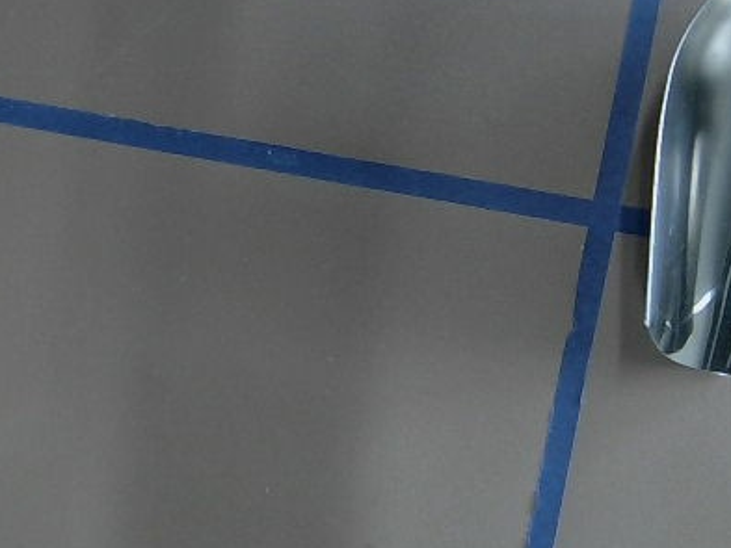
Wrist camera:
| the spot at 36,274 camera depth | 33.0 centimetres |
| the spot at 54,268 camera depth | 32.9 centimetres |
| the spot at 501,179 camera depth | 31.6 centimetres |
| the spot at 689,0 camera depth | 31.0 centimetres |
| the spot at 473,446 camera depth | 32.0 centimetres |
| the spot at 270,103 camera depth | 32.1 centimetres |
